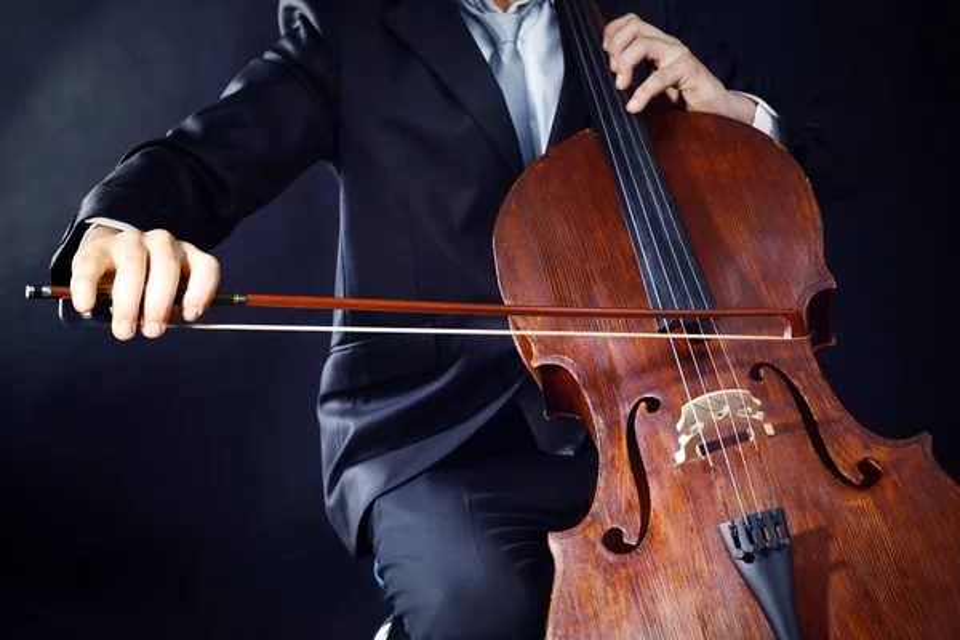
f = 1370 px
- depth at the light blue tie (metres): 1.42
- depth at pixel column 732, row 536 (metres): 0.97
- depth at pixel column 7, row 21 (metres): 1.51
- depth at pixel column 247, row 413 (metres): 1.71
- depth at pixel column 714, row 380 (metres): 1.08
